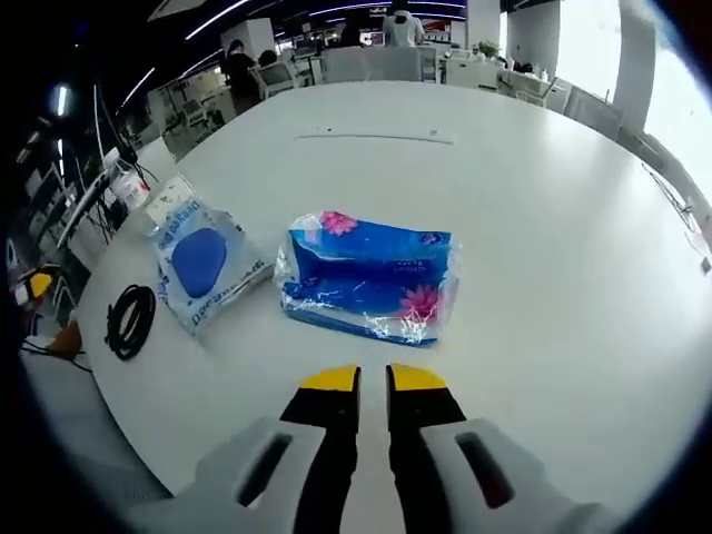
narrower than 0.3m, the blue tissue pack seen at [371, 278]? Yes
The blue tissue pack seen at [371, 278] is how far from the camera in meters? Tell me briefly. The depth of the blue tissue pack seen at [371, 278] is 0.177m.
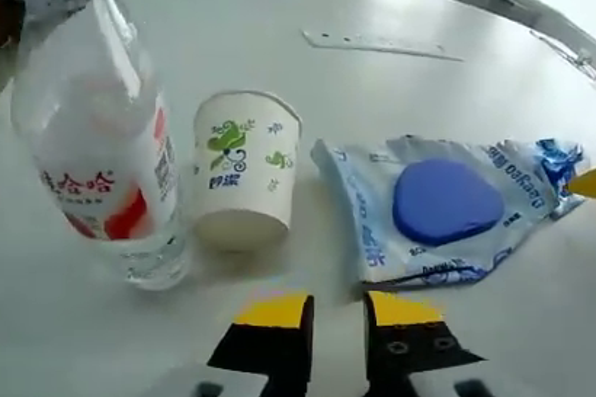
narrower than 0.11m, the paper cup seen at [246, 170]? Yes
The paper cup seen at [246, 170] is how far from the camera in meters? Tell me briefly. The depth of the paper cup seen at [246, 170] is 0.149m.
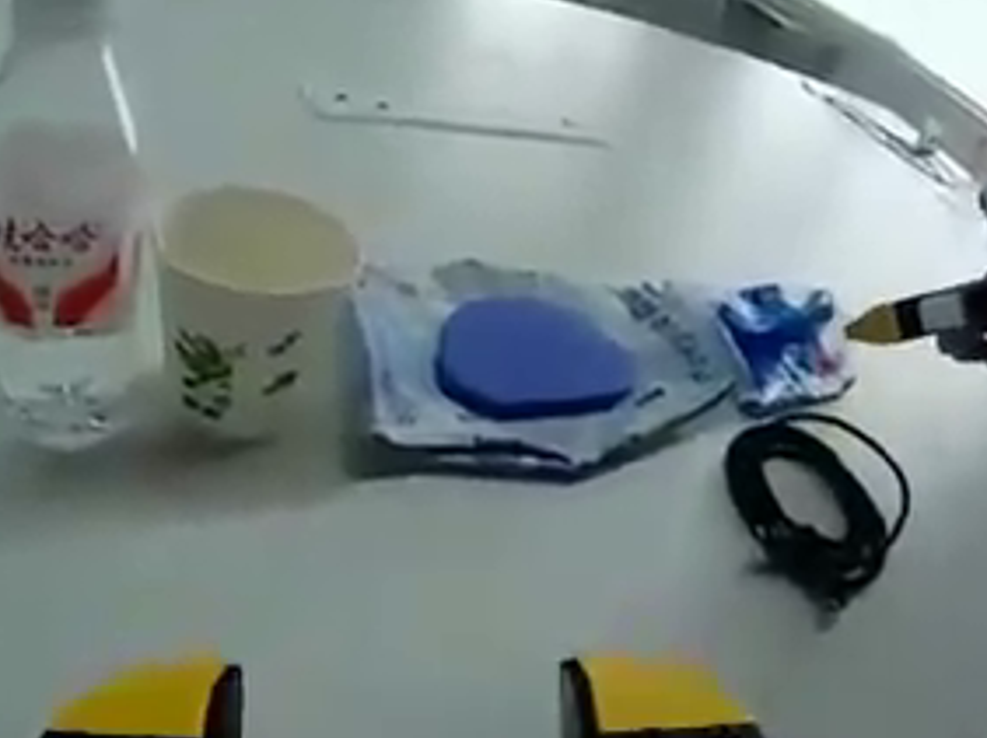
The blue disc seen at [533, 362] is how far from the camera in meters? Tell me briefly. The depth of the blue disc seen at [533, 362] is 0.351m.
